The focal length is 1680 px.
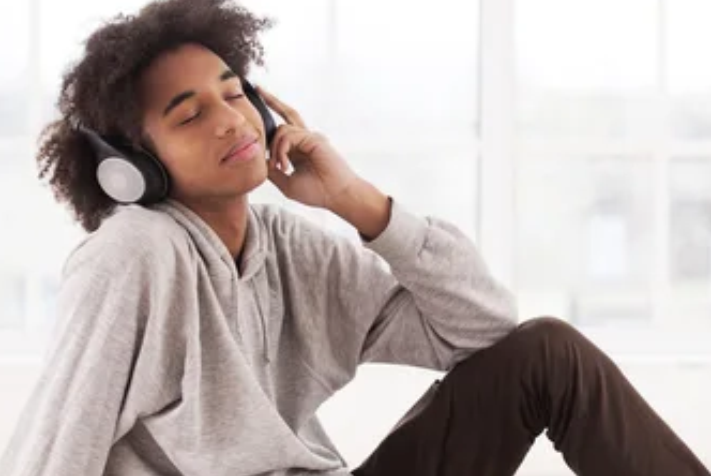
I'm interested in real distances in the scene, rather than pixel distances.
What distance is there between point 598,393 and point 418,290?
0.91 feet

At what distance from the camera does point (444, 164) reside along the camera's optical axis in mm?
4849

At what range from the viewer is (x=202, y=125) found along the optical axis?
7.11 feet

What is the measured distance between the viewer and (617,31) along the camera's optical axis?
4.90 metres

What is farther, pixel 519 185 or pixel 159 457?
pixel 519 185

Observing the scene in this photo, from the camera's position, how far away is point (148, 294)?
2.07 m

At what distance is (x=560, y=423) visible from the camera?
2198 millimetres

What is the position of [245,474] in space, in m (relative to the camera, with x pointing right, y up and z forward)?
(-0.14, -0.30, 2.11)

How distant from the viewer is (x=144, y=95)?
2.19 metres

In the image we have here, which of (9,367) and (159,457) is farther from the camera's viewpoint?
(9,367)

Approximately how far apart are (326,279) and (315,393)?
0.16m

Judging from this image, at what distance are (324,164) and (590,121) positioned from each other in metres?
2.85

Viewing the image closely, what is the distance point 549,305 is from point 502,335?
2.84 meters

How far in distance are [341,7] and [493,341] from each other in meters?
2.69

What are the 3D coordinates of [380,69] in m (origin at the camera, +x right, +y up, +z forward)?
(0.07, 0.49, 4.88)

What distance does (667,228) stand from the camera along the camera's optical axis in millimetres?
4840

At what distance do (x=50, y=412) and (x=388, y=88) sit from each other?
2.98 m

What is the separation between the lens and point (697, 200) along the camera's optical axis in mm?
4934

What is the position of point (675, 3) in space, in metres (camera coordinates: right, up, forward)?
(0.93, 0.68, 4.87)

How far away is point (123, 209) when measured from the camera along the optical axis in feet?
7.09

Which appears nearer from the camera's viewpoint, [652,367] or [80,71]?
[80,71]
